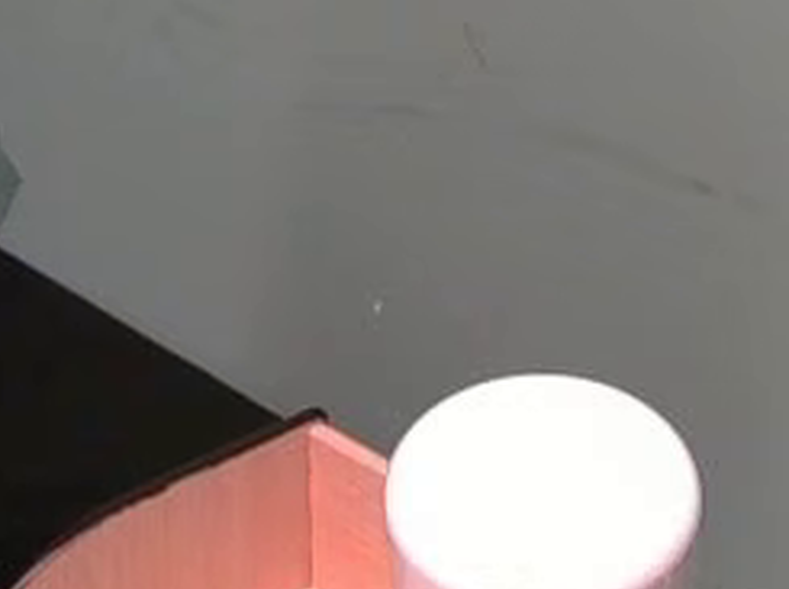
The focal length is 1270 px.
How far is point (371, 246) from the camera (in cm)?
54.5
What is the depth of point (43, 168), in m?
0.718
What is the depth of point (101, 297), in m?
0.714
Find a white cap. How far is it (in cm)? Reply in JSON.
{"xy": [542, 494], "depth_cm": 13.5}
